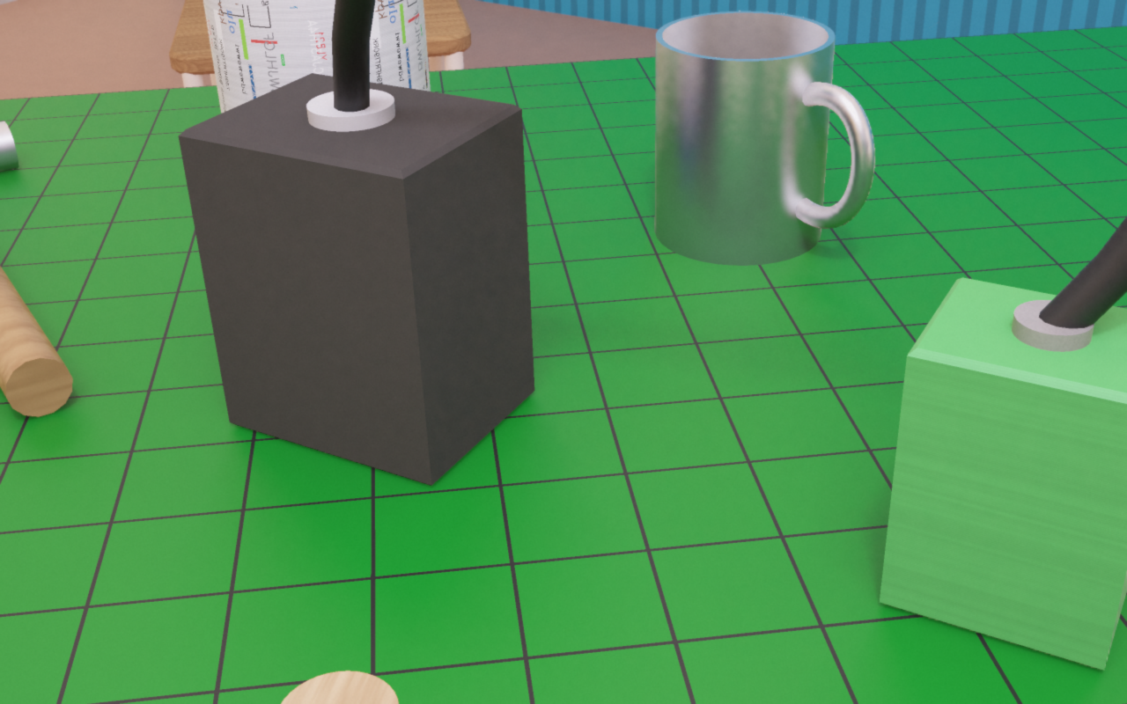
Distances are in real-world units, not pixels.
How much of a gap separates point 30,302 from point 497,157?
0.269 m

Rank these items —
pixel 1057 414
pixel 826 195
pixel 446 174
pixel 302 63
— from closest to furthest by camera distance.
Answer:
pixel 1057 414
pixel 446 174
pixel 302 63
pixel 826 195

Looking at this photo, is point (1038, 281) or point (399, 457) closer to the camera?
point (399, 457)

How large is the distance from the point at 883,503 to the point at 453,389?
153 millimetres

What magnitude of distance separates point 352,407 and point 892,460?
0.632 feet

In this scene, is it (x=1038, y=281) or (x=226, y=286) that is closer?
(x=226, y=286)

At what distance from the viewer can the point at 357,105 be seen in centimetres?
44.3

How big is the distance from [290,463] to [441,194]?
122 millimetres

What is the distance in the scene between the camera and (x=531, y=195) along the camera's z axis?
2.292ft

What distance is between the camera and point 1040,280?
596 mm

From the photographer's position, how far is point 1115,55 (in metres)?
0.880

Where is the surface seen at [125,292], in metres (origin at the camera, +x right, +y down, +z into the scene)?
(-0.202, -0.027, 0.612)

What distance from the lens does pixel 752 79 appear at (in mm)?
574

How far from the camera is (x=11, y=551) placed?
44.3 centimetres

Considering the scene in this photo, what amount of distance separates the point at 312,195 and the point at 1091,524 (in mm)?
255

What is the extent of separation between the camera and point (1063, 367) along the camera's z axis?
35.1 centimetres

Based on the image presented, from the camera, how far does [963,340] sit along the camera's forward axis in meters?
0.365

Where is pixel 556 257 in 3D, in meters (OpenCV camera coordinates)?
(-0.004, -0.045, 0.631)

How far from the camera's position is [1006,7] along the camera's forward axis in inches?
119.34

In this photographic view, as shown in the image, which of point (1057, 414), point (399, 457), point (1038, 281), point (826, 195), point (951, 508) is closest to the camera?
point (1057, 414)

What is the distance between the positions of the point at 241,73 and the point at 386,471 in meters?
0.172

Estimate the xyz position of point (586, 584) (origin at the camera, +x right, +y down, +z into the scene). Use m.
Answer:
(0.007, 0.073, 0.419)

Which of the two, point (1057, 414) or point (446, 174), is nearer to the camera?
point (1057, 414)
